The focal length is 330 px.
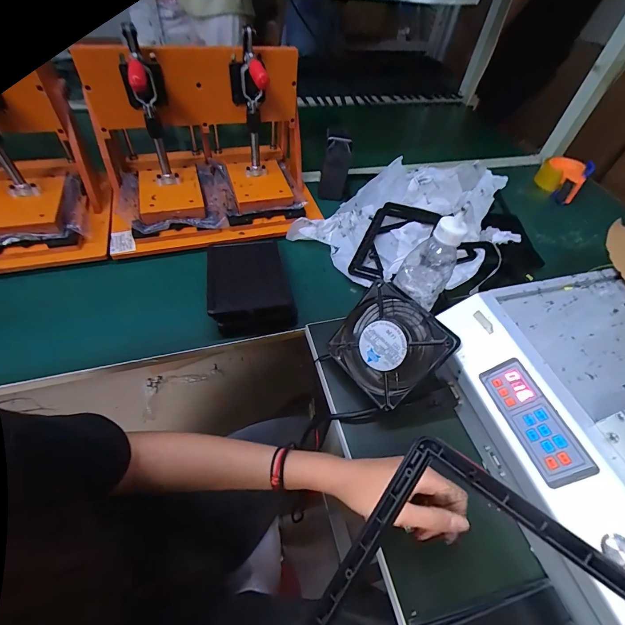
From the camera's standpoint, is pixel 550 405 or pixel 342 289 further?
pixel 342 289

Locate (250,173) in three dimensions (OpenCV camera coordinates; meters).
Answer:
(-0.120, -0.269, 0.636)

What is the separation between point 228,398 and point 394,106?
4.012 feet

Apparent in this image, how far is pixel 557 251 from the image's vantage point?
2.175ft

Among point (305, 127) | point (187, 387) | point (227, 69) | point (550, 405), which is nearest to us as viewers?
point (550, 405)

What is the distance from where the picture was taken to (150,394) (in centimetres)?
119.9

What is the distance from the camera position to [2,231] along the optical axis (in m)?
0.50

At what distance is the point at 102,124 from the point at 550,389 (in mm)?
715

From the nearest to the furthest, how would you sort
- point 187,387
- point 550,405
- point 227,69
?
point 550,405, point 227,69, point 187,387

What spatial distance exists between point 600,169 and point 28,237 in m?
2.36

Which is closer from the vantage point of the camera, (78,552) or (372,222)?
(78,552)

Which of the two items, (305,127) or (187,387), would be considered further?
(187,387)

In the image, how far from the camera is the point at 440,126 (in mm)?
1219

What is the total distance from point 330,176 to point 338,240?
16.7cm

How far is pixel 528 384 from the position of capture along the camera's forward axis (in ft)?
1.10

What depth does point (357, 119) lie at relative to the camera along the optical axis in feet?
3.50

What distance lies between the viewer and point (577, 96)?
0.81 meters

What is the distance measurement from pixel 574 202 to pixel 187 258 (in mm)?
885

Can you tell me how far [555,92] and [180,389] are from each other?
2.06m

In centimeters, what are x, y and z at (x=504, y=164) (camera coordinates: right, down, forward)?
(52.3, -40.4, 89.6)

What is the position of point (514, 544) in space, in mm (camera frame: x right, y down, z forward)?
(210, 240, 341)

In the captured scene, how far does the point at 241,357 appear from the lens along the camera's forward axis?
130.1 cm

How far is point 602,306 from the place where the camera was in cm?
40.2
